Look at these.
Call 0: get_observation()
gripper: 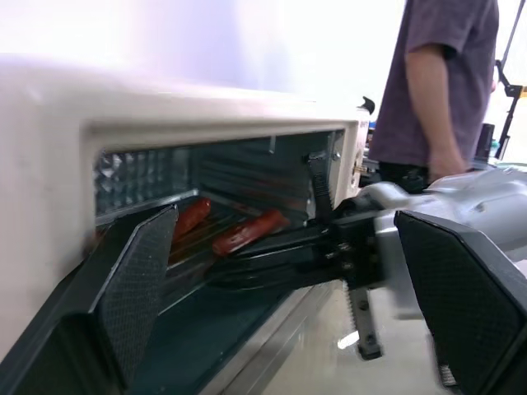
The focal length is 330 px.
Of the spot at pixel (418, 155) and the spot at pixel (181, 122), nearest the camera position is the spot at pixel (181, 122).
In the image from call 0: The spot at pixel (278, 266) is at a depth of 187 mm.
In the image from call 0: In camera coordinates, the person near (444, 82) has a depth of 792 mm.
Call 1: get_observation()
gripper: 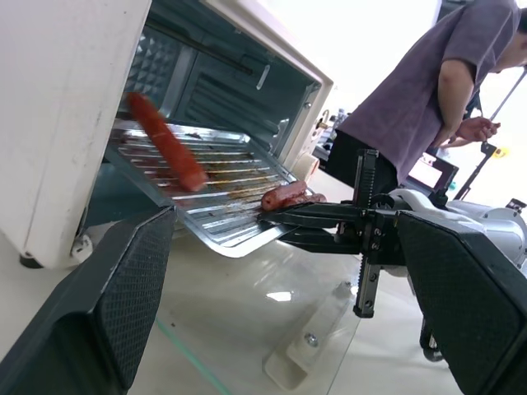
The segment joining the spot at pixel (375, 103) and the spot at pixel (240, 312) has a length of 889 mm.
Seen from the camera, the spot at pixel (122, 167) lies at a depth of 191 mm.
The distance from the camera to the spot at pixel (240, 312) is 234 mm.
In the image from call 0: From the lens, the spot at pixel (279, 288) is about 188 mm away.
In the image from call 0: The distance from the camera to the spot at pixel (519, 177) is 182 mm.
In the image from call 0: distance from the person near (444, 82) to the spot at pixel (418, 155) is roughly 185 mm
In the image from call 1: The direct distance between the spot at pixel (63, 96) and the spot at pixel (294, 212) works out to 155 mm.
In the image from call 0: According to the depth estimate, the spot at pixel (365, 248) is 170 mm from the camera.
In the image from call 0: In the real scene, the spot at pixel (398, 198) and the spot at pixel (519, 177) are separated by 72 mm, point to point.
